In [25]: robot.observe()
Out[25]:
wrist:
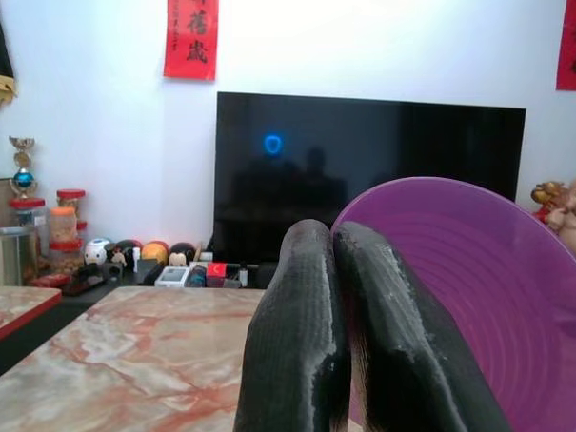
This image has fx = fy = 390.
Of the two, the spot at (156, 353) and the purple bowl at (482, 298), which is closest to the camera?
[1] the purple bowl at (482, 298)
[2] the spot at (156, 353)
1
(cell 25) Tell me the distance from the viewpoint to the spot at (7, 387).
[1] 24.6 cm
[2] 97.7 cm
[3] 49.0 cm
3
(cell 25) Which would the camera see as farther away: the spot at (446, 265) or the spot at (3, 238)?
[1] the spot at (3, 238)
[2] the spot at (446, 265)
1
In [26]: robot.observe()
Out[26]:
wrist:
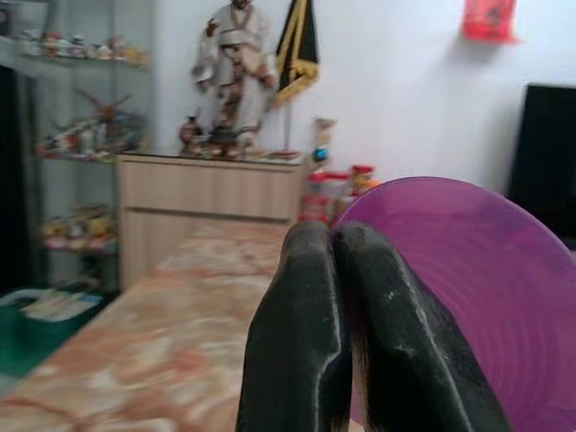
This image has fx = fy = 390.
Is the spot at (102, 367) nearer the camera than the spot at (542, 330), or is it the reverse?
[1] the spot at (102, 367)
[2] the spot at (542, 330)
2
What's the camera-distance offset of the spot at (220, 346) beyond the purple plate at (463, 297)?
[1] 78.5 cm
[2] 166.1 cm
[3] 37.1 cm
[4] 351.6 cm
3
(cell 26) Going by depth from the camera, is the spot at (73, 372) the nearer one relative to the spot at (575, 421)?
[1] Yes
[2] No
2
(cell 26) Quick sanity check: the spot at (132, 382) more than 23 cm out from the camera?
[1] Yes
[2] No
1
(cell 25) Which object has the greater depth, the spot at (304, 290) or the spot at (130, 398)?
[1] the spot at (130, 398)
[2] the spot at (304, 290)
1
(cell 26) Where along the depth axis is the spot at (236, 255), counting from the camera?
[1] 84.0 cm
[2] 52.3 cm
1
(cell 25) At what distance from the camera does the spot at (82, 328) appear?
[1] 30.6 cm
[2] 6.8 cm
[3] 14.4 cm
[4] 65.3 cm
4
